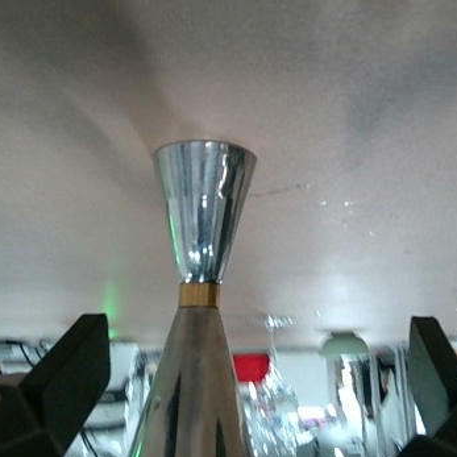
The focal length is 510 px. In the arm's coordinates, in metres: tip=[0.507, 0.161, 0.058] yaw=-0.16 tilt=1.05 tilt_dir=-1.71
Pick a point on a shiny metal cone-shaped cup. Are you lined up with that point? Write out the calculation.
Shiny metal cone-shaped cup: at (191, 420)
Going straight down, the gripper lands at: (254, 154)
Error right in the picture ~ -0.021 m
Error up in the picture ~ 0.003 m
Picture right, in the arm's axes = (cos(yaw), sin(yaw)) = (cos(-0.16), sin(-0.16)) = (0.987, -0.159)
Picture up, in the arm's axes = (-sin(yaw), cos(yaw)) = (0.159, 0.987)
Move = error right * picture right + error up * picture up = -0.021 * (0.987, -0.159) + 0.003 * (0.159, 0.987) = (-0.020, 0.006) m
Goal = tip + move = (0.507, 0.161) + (-0.020, 0.006) = (0.487, 0.167) m
Distance to move = sqrt((-0.020)**2 + 0.006**2) = 0.021 m
Lined up (within 0.02 m)? 0.021 >= 0.02, so no
